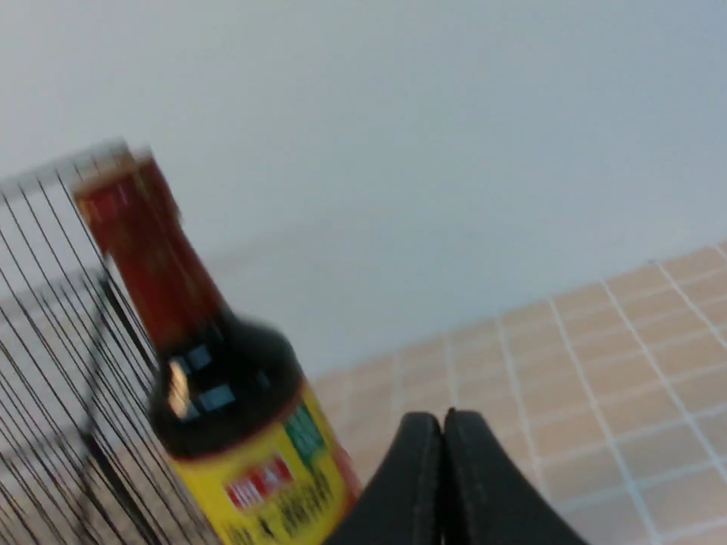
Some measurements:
- Of the spot at (706, 473) and the spot at (324, 86), which sits deeper in the scene?
Options: the spot at (706, 473) | the spot at (324, 86)
- the spot at (324, 86)
- Compared to the spot at (681, 354), how much farther from the lens is the spot at (251, 297)?
Options: 0.163 metres | 0.327 metres | 0.463 metres | 0.231 metres
- 0.163 metres
- Judging by depth only, is the spot at (416, 507) nearer to the viewer than the spot at (585, 328)?
Options: Yes | No
- Yes
- Estimate the distance from the camera to the spot at (622, 384).
Options: 0.217 metres | 0.916 metres | 0.446 metres
- 0.446 metres
